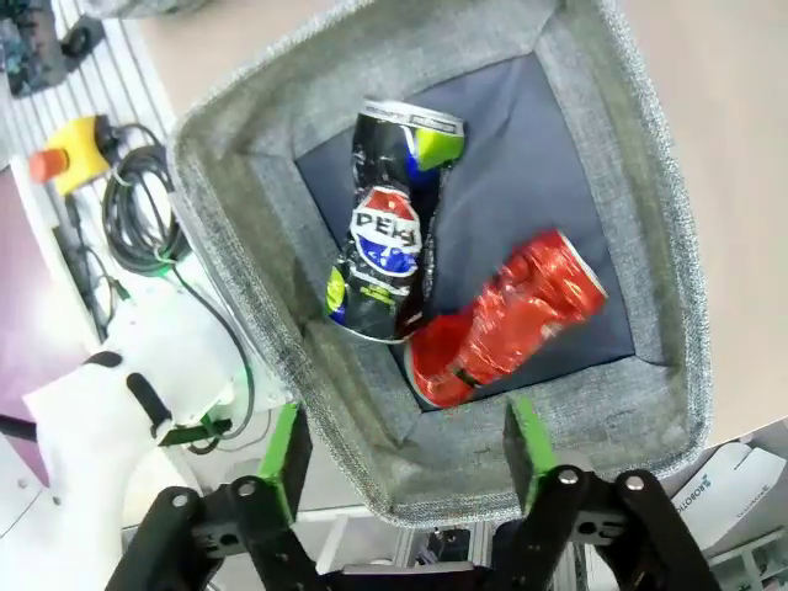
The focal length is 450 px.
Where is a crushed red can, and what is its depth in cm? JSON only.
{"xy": [546, 289], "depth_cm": 22.6}
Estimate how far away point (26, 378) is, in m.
0.53
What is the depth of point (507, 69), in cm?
21.6
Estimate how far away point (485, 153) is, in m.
0.24
